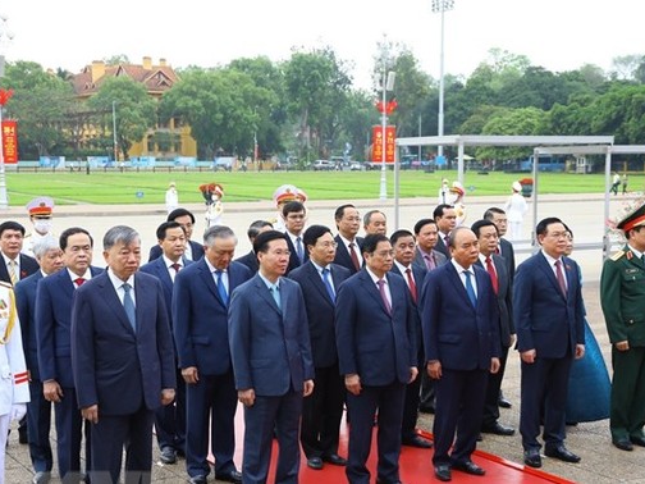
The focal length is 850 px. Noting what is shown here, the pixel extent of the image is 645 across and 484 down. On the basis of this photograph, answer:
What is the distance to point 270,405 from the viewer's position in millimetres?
4848

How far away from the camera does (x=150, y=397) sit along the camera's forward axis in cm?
453

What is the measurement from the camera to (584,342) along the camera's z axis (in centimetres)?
592

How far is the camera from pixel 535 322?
18.9 ft

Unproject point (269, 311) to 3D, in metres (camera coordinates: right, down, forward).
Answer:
(-0.30, 0.40, 4.82)

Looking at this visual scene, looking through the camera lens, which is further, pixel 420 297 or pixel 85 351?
pixel 420 297

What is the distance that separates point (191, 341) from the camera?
5373 millimetres

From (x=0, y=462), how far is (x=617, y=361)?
164 inches

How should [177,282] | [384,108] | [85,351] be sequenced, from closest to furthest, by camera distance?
[85,351] < [177,282] < [384,108]

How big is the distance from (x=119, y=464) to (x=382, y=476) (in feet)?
5.25

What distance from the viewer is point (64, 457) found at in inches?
207

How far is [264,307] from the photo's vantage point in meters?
4.82

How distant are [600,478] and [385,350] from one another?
5.58 ft

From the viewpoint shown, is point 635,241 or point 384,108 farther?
point 384,108

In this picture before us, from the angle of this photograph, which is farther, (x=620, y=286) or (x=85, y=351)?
(x=620, y=286)

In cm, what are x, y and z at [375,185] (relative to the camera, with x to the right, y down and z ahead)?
(337, -362, 5401)

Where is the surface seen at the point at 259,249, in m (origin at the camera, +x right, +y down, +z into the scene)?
(-0.37, 0.04, 4.93)

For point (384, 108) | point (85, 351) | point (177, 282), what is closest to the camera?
point (85, 351)

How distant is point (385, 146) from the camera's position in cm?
3422

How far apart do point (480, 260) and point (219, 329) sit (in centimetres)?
195

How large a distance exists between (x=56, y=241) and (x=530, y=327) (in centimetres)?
328

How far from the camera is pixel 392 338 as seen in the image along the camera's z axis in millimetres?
5119

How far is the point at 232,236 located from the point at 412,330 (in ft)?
4.18
